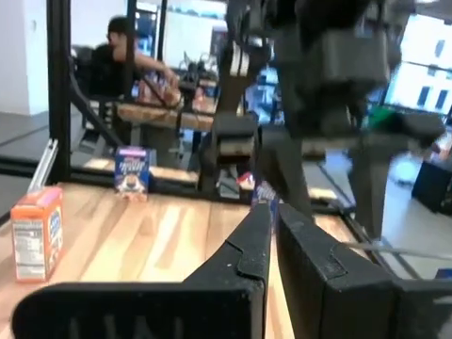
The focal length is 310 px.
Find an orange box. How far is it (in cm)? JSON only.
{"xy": [37, 216], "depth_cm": 40.6}
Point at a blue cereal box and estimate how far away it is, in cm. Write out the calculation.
Position in the image: (133, 177)
Edge pixels: (130, 200), (134, 147)
Size in pixels = sqrt((134 - 130)**2 + (200 - 147)**2) = 53 px
Physical size ~ 12.5 cm
Depth = focal length * physical size / size in pixels = 310 * 12.5 / 53 = 73.1 cm
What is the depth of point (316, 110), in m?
0.233
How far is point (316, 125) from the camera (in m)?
0.236
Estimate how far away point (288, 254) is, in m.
0.084
